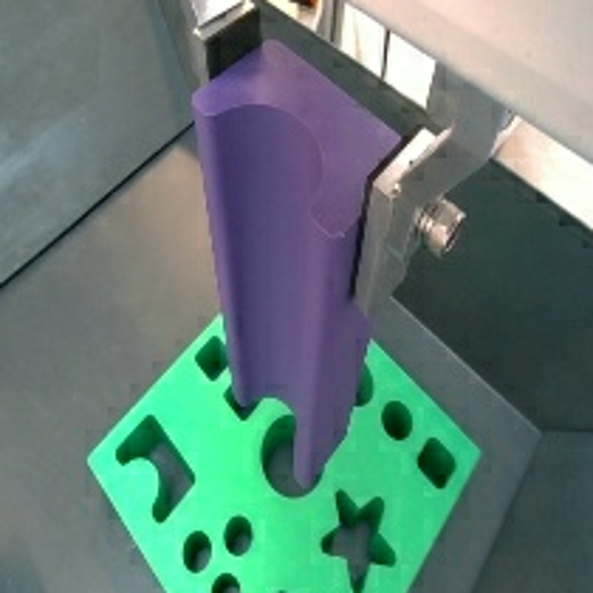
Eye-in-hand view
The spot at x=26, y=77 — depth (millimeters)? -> 472 millimeters
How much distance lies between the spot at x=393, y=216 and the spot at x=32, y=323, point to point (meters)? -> 0.458 meters
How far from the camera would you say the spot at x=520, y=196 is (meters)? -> 0.344 meters
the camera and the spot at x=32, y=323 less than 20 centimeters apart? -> no
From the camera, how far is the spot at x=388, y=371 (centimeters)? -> 39.5 centimeters
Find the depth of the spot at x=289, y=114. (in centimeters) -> 12.9 centimeters
